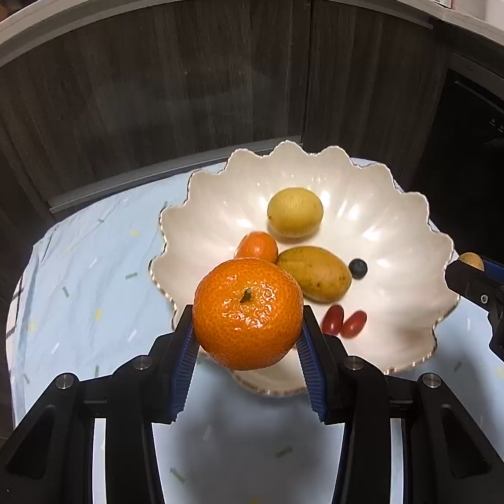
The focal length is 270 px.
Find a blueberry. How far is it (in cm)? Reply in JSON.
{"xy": [359, 269], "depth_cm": 26.3}
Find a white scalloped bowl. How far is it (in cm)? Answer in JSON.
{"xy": [371, 221], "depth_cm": 30.1}
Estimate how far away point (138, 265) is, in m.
0.29
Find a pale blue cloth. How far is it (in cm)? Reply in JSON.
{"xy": [239, 451], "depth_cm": 17.3}
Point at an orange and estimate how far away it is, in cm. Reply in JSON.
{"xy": [246, 309], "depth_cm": 9.4}
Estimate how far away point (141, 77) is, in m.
0.37
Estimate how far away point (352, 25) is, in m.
0.37
